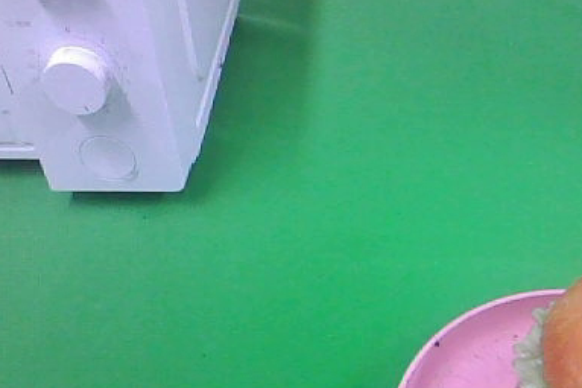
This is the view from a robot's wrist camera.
Do you think the round button seen at (x=107, y=157) is narrow enough for the gripper fingers if they open to 60 mm? Write 1 for yes and 0 for no.
1
Picture-wise, does getting the microwave seen at (x=73, y=58) to the round button seen at (x=107, y=157) require moving it down or up?
down
